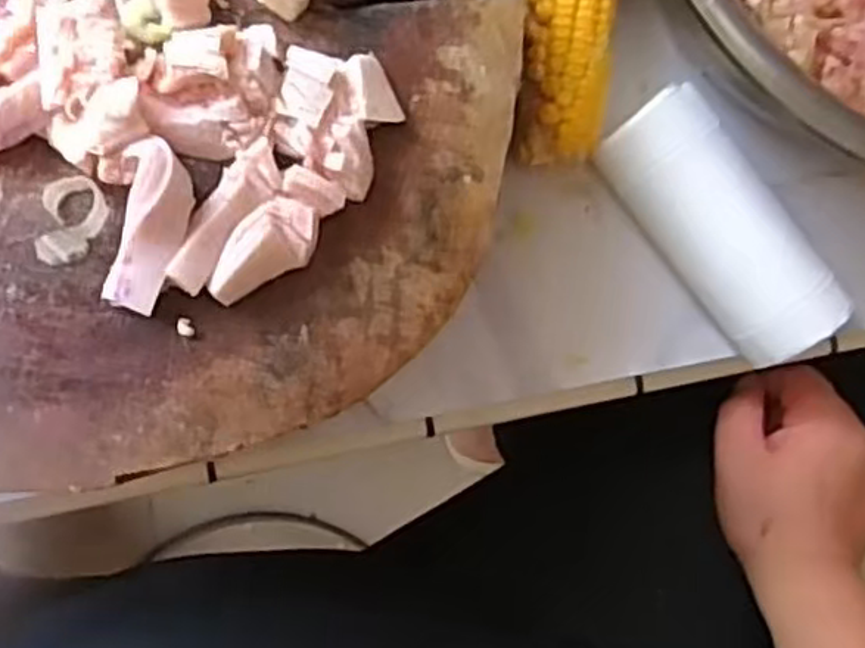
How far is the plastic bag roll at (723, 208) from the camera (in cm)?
42.2
